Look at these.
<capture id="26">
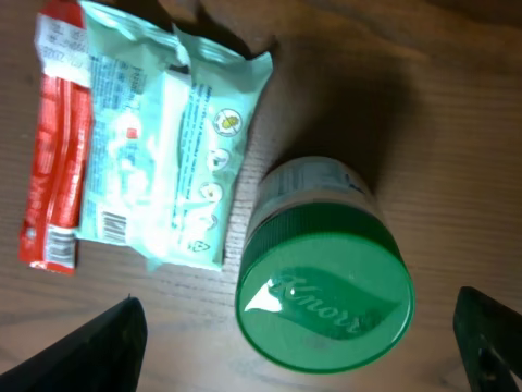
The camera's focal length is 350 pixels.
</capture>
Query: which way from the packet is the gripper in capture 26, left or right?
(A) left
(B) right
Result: B
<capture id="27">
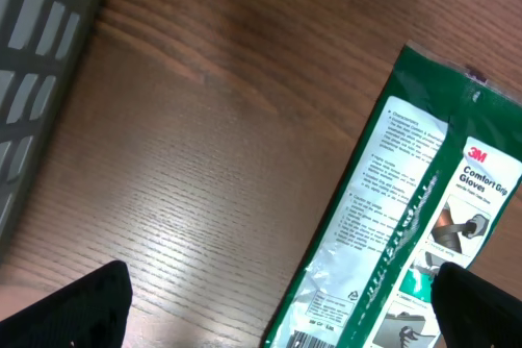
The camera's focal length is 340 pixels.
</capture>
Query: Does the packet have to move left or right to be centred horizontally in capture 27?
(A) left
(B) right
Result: A
